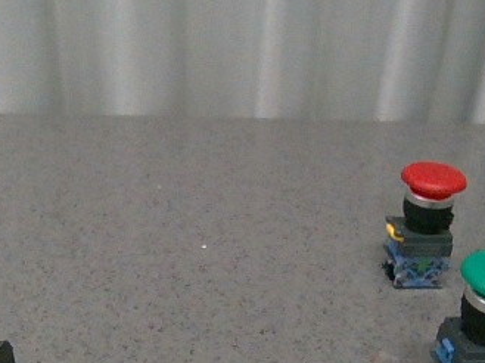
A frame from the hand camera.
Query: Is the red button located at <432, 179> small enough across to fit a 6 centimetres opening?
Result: Yes
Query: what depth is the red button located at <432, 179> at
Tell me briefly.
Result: About 35.2 centimetres from the camera.
